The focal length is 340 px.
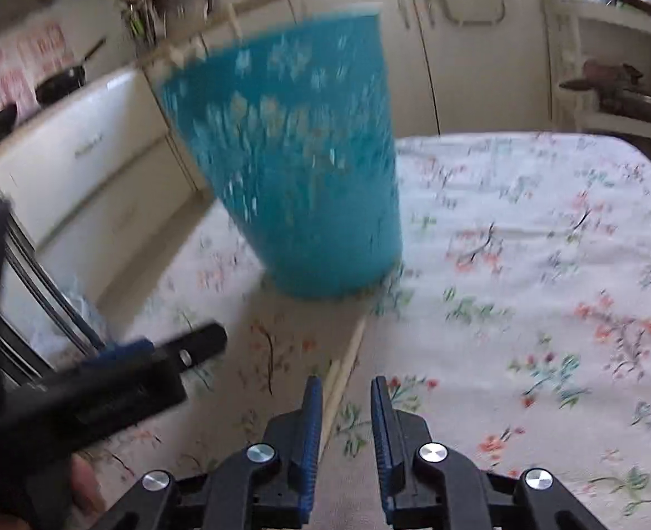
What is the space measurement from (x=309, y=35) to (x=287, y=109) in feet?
0.109

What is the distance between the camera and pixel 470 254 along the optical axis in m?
0.208

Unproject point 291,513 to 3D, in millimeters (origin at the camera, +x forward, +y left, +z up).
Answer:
(60, 8, -53)

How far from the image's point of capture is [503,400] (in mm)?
130

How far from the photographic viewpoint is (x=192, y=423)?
0.169 meters

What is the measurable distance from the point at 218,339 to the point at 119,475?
0.110 metres

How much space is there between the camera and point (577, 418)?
4.24 inches

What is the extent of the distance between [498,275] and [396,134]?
97.9 centimetres

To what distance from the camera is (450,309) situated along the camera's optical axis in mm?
180

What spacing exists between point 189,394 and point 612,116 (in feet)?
3.026

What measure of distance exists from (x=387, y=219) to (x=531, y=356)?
0.362 feet

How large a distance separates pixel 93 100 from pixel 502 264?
1.363 metres

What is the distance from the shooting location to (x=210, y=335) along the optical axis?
165mm

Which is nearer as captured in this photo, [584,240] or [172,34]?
[584,240]

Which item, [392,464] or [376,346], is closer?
[392,464]

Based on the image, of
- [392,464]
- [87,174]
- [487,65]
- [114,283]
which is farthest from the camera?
[114,283]

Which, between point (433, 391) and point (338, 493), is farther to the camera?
point (433, 391)

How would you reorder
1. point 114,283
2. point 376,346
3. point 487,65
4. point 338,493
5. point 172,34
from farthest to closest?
1. point 172,34
2. point 114,283
3. point 487,65
4. point 376,346
5. point 338,493

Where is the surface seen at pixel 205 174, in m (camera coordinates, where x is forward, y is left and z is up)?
(0.171, 0.064, 0.049)

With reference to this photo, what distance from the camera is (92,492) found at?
0.343 feet

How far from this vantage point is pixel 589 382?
0.387 ft

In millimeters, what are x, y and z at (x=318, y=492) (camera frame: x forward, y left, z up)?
(123, 4, -96)

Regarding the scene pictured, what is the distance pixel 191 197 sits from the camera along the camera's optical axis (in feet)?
4.950
